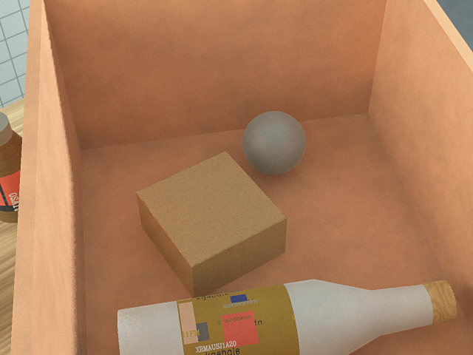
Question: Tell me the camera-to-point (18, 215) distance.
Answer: 368 mm

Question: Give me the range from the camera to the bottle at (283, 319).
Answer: 446 mm

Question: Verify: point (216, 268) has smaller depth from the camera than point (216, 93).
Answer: yes

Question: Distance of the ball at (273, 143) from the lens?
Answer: 578 mm

